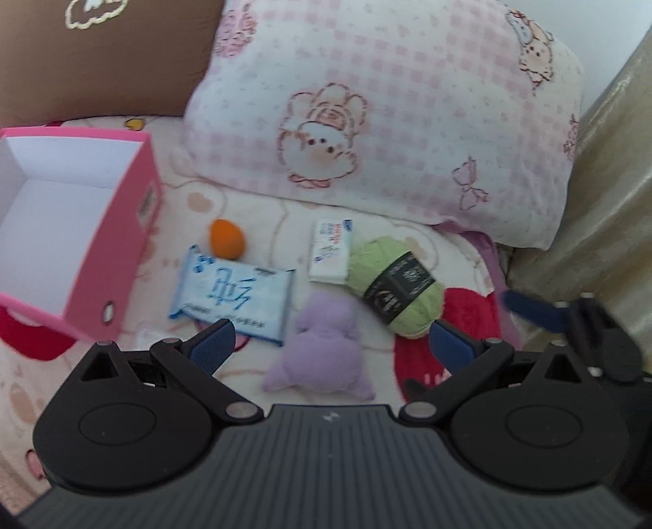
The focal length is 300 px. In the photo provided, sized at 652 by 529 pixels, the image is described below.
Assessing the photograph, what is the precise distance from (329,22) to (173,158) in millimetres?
271

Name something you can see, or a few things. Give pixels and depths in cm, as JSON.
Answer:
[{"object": "small white box", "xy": [330, 250], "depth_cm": 35.0}, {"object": "purple plush toy", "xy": [322, 350], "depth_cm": 27.6}, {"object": "open pink box", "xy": [114, 252], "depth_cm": 23.3}, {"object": "blue tissue pack", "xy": [232, 295], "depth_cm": 29.7}, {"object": "brown cushion", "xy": [110, 57], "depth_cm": 28.8}, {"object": "pink checked pillow", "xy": [387, 114], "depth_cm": 35.3}]

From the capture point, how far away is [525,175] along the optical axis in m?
0.394

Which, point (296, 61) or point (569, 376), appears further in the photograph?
point (296, 61)

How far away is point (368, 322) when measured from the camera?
0.334 meters

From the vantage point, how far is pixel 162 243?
1.050ft

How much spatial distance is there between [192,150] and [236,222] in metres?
0.115

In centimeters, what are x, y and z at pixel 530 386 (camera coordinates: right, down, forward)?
(5.2, 3.5, 6.0)

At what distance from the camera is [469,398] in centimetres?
6.4

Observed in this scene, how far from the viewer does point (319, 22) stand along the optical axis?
29.5 cm

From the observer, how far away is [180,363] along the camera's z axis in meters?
0.078

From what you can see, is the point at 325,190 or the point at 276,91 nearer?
the point at 276,91

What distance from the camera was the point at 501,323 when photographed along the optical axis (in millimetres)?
373

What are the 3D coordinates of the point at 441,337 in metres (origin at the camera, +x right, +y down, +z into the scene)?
(0.048, 0.037, 0.122)

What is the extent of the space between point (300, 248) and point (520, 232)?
1.207 ft

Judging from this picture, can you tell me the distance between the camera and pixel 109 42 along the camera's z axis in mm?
270

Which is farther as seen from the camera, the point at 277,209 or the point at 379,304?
the point at 277,209

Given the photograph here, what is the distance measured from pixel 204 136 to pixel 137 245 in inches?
6.15
